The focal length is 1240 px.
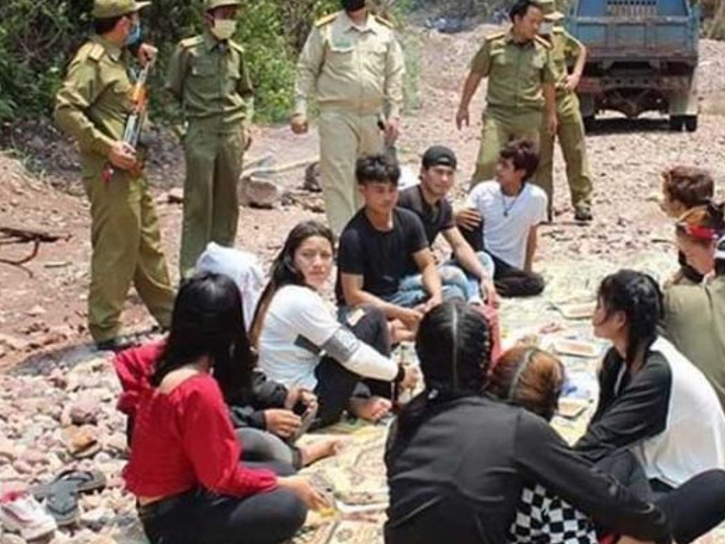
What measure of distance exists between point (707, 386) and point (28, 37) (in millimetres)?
9064

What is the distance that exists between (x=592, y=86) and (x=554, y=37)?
6350 millimetres

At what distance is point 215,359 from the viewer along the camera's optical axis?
12.0 ft

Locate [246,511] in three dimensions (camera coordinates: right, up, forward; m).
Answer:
(-0.33, -0.68, 3.60)

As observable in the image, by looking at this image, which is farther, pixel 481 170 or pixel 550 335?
pixel 481 170

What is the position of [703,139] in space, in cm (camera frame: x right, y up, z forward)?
(410, 159, 1458)

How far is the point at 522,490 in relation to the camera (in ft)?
9.72

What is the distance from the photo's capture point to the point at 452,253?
6.49 meters

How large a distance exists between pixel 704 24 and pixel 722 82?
1144 centimetres

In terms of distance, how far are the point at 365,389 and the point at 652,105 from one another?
11.3 m

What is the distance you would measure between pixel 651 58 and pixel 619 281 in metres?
11.7

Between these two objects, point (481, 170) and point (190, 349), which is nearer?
point (190, 349)

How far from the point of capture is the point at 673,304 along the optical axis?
3.97 m

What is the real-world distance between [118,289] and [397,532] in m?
3.17

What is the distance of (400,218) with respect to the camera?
564cm

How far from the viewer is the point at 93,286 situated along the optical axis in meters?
5.88

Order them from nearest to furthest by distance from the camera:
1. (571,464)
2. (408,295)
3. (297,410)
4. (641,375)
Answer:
1. (571,464)
2. (641,375)
3. (297,410)
4. (408,295)

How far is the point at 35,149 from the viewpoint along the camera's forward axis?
10792mm

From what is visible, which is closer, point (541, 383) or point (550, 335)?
point (541, 383)

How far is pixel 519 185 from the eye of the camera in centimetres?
664

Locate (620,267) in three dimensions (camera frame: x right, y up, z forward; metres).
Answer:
(1.50, 0.03, 7.12)

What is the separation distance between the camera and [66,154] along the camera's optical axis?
10.9 m

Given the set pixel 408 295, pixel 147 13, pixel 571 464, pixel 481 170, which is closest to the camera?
pixel 571 464
